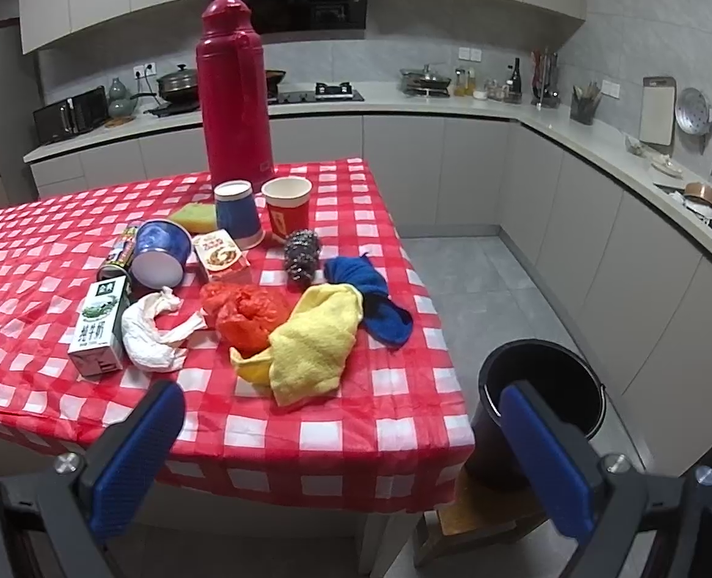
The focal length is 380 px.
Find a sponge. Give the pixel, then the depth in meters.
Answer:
(195, 217), 0.550 meters

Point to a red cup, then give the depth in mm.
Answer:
(286, 204), 478 mm

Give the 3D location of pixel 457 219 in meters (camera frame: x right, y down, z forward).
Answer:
(0.614, -0.417, 2.165)

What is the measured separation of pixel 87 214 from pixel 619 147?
2.07 m

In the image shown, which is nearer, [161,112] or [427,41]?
[161,112]

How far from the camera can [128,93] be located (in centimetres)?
182.4

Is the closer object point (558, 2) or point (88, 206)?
point (88, 206)

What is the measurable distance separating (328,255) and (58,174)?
2185 mm

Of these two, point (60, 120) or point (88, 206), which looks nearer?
point (88, 206)

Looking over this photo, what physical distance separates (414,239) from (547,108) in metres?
1.34

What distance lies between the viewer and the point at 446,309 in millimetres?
1733

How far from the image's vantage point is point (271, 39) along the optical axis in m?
1.85

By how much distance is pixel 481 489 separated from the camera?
0.65 m

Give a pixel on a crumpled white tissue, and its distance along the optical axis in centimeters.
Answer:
(150,331), 33.3 centimeters

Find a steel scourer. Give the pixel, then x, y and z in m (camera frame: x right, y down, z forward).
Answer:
[301, 255], at (-0.064, -0.039, 0.437)

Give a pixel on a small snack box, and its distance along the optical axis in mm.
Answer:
(220,255), 447 mm

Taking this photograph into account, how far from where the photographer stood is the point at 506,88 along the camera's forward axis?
196.3 cm

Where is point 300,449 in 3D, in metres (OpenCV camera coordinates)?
(-0.043, 0.129, 0.277)

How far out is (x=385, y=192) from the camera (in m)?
2.02

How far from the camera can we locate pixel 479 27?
1885 mm

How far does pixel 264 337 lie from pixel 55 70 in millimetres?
2848

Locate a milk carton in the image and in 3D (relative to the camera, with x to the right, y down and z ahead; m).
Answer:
(99,329), at (-0.267, 0.044, 0.323)

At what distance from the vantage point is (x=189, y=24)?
1692 mm
